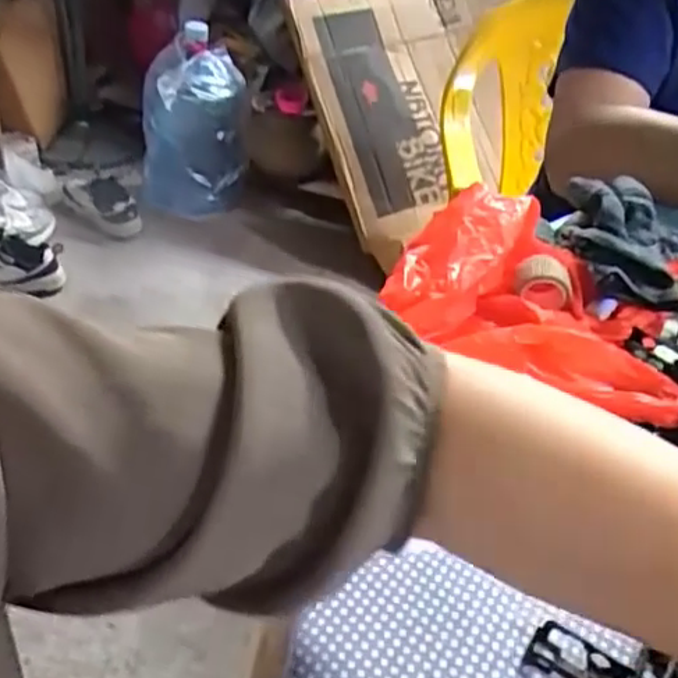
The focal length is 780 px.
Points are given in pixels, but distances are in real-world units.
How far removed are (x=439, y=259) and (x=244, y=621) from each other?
33.42 inches

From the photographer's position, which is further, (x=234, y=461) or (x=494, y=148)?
(x=494, y=148)

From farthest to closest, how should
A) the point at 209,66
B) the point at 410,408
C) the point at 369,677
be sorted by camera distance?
the point at 209,66
the point at 369,677
the point at 410,408

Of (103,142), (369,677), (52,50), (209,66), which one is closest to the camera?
(369,677)

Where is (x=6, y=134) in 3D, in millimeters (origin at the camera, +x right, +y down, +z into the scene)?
(-1074, -661, 2484)

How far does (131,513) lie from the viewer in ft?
0.769

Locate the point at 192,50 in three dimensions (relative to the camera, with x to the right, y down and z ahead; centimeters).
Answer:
(-42.1, -82.9, 220.4)

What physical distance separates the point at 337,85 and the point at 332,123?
12.4 centimetres

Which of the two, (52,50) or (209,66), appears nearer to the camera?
(209,66)

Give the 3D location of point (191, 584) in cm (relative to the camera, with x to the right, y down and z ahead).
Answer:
(-5.0, 8.2, 26.5)

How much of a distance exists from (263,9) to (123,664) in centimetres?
200.5

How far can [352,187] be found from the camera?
2265 millimetres

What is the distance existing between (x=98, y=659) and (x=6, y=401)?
108.0 centimetres

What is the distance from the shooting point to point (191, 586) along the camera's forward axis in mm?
265

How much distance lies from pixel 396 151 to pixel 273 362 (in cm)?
189.2

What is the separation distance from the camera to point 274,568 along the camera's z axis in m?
0.273

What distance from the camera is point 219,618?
118.5 centimetres

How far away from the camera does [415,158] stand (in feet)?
6.777

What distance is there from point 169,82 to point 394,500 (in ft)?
6.762

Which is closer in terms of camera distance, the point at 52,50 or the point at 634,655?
the point at 634,655

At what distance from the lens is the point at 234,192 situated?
2.343m

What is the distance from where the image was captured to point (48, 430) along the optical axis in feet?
0.708

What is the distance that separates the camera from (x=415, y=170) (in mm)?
2083
